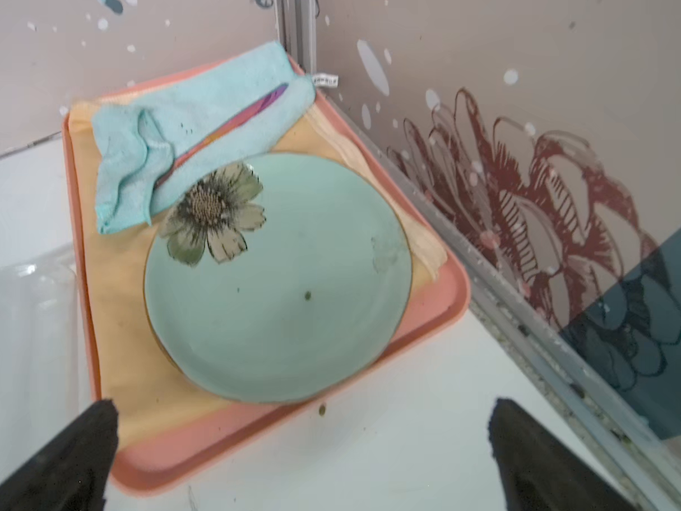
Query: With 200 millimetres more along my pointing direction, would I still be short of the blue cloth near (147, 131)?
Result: Yes.
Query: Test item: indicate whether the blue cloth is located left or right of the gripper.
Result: Left.
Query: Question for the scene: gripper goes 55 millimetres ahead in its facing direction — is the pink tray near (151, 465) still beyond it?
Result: Yes.
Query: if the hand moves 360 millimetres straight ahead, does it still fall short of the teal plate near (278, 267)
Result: No.
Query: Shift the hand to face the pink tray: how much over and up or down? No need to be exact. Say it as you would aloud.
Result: Ninety millimetres left; one hundred forty-three millimetres down.
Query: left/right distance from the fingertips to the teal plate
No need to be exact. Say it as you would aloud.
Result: Nineteen millimetres left.
